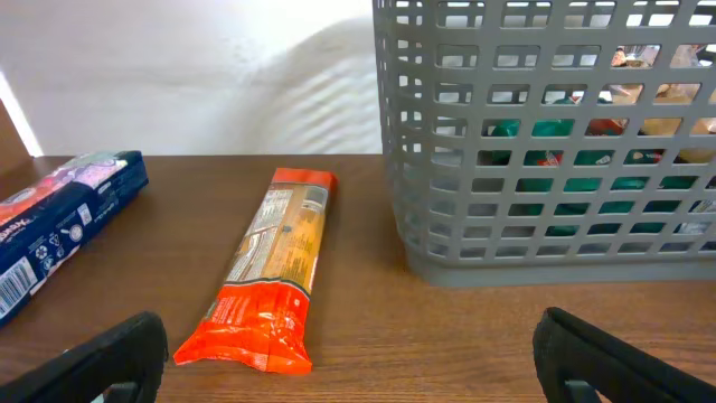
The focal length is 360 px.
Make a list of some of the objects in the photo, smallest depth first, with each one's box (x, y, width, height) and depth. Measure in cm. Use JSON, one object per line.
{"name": "gray plastic basket", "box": [374, 0, 342, 285], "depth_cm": 23.7}
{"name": "green package", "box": [490, 120, 203, 116], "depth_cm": 24.9}
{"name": "orange plastic food package", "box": [173, 168, 164, 206], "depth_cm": 26.8}
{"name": "dark blue box", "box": [0, 151, 148, 176], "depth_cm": 34.3}

